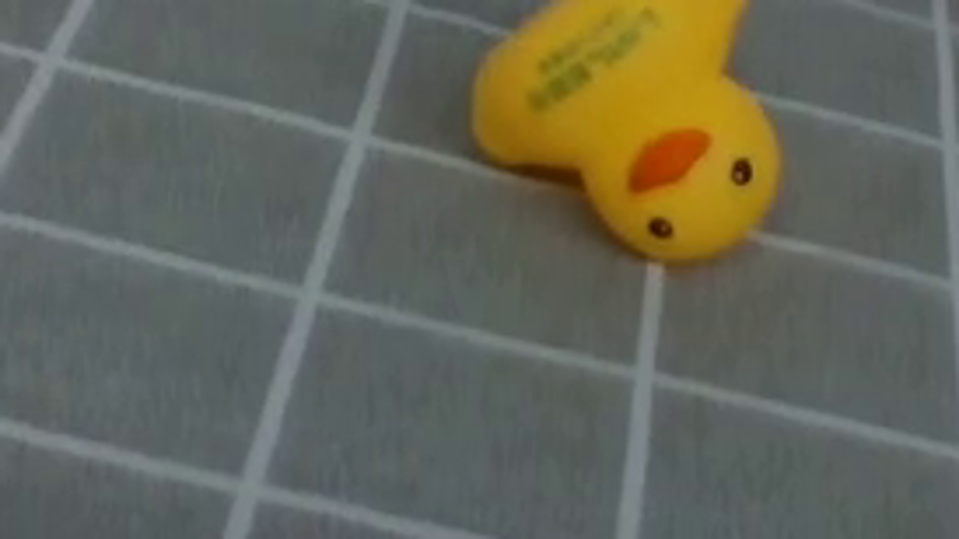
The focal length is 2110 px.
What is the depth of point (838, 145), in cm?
34.9
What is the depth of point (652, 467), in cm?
28.1
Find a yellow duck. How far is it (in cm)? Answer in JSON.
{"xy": [628, 85], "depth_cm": 29.7}
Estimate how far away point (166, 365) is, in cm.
27.5
